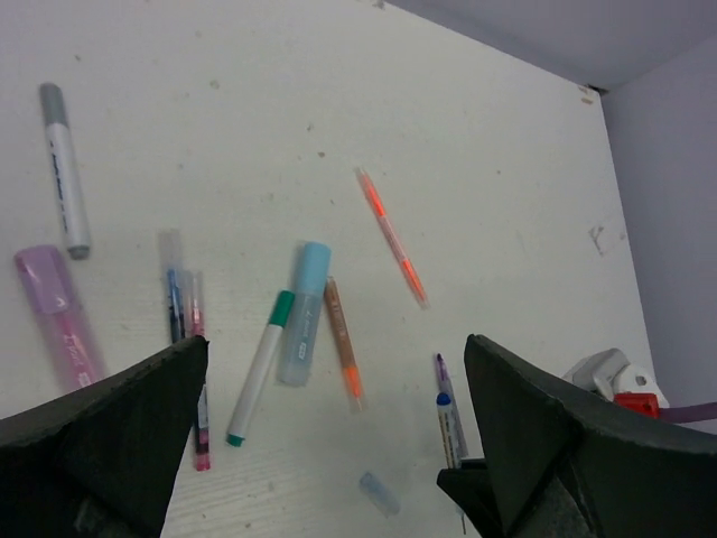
(1) What distance is pixel (527, 318) from the camera at, in centimetres? Use a full sentence.
Solution: Pixel (527, 318) appears at a camera distance of 51.7 cm.
(2) Determine the additional camera distance of pixel (480, 193) over pixel (326, 284). Give it in centimetres. Use a full sentence.
Solution: The extra depth of pixel (480, 193) over pixel (326, 284) is 14.0 cm.
(3) Is pixel (471, 226) less than 80 cm away from where the picture was taken?
Solution: Yes
(4) Camera distance of pixel (641, 146), in centimetres? Use a full sentence.
Solution: The camera is separated from pixel (641, 146) by 72.1 cm.
(5) Tell me the distance from the viewpoint to pixel (189, 268). Give it in centimetres. Use a full sentence.
Solution: The distance between the lens and pixel (189, 268) is 32.7 cm.
(6) How far into the scene is pixel (176, 330), counting from the camera, in centimetres? Use a full sentence.
Solution: Along the camera's viewing axis, pixel (176, 330) is 30.8 cm out.
